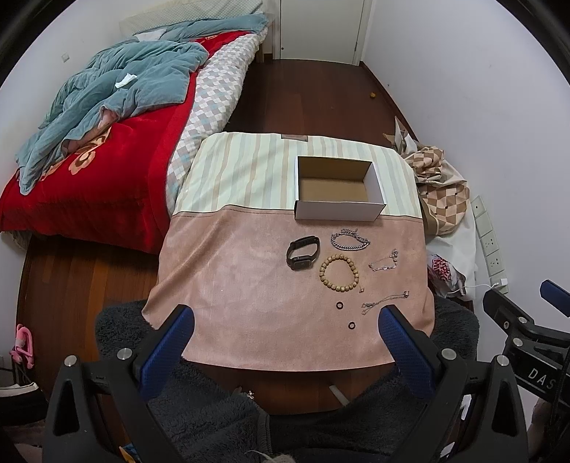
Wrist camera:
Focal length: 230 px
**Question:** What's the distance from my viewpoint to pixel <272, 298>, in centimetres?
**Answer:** 39.3 cm.

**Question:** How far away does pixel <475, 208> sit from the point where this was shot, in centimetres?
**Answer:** 73.4 cm.

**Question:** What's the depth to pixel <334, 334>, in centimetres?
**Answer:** 36.3 cm.

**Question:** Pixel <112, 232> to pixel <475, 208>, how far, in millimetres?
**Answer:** 1435 mm.

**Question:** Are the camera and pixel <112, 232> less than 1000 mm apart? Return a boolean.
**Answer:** True

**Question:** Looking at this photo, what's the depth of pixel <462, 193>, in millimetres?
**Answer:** 719 mm.

